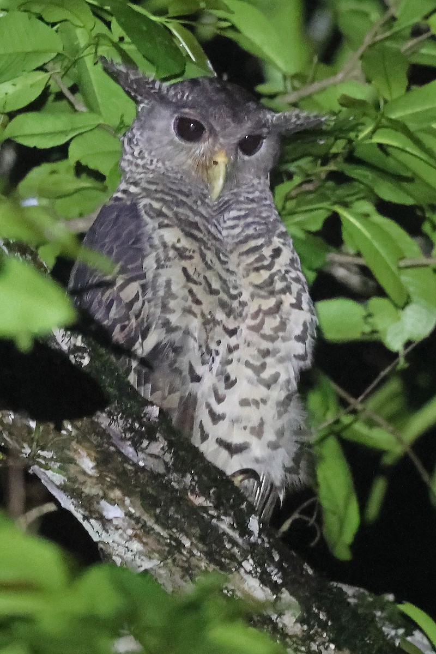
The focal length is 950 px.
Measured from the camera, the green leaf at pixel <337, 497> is 80 cm away.
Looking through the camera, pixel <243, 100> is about 77 cm away.
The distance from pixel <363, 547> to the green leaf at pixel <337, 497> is 7 cm.
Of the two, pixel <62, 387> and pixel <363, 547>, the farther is pixel <363, 547>.
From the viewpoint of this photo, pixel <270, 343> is 75 cm away.
